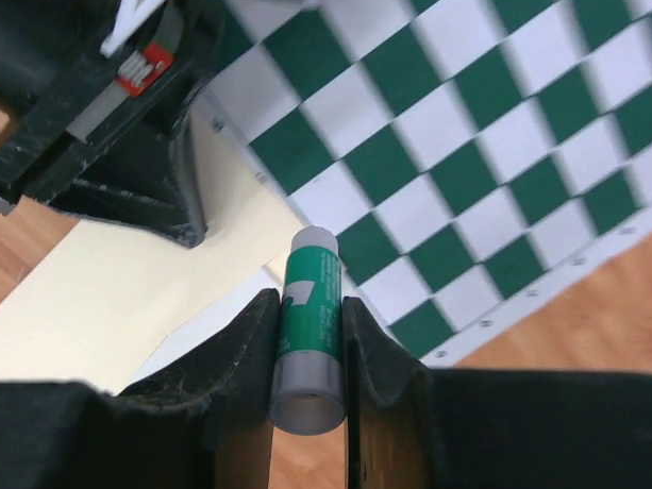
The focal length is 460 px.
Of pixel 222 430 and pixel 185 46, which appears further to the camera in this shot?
pixel 185 46

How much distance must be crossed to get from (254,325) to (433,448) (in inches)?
3.27

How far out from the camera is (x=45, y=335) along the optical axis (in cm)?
27.5

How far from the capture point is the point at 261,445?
10.8 centimetres

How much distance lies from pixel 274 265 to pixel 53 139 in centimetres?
14.8

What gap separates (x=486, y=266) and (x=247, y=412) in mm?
242

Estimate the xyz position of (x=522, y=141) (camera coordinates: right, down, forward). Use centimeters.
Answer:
(11.8, -6.1, 27.1)

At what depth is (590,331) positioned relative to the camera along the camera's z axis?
1.088 ft

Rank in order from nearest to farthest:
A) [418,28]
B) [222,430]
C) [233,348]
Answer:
[222,430]
[233,348]
[418,28]

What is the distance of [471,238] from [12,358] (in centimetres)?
29.4

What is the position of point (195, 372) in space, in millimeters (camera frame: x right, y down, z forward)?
(-24, 24, 84)

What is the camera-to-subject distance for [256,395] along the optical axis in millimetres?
101

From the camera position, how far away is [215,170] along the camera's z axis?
0.831 feet

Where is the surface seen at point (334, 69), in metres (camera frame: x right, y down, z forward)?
(0.005, -0.093, 0.243)

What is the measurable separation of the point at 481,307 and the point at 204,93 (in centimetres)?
22.0

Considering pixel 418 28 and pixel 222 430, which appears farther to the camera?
pixel 418 28

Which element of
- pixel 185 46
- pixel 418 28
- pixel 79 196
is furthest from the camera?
pixel 418 28

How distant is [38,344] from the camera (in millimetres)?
277

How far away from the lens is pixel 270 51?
236 millimetres

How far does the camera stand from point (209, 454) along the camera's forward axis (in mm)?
63

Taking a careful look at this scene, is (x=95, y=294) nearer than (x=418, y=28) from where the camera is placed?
No

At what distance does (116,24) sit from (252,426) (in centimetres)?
11.8

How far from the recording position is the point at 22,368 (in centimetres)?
28.1
